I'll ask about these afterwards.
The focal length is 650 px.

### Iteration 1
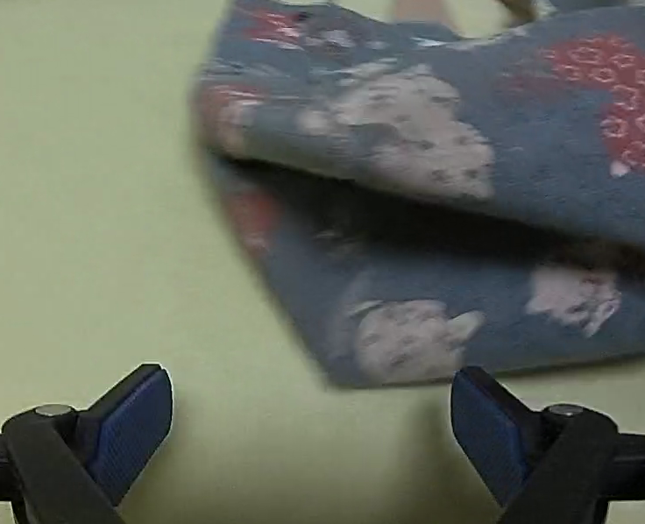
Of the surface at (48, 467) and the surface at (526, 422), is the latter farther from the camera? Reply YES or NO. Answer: YES
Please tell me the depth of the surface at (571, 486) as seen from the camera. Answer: Roughly 0.078m
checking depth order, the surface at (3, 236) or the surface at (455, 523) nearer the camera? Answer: The surface at (455, 523)

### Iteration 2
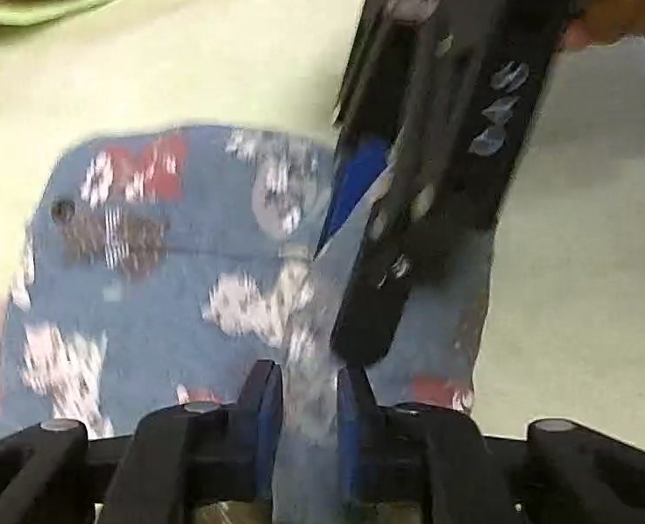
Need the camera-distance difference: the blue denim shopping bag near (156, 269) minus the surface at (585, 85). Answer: Roughly -0.064m
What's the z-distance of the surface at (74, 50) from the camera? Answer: Roughly 0.507m
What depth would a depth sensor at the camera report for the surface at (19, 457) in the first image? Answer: Roughly 0.086m
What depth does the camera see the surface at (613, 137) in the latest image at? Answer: Roughly 0.298m
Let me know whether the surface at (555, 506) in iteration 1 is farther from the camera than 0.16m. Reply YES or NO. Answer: NO
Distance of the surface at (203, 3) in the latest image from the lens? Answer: Roughly 0.482m
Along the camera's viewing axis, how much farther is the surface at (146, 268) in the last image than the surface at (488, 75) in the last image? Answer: Roughly 0.118m
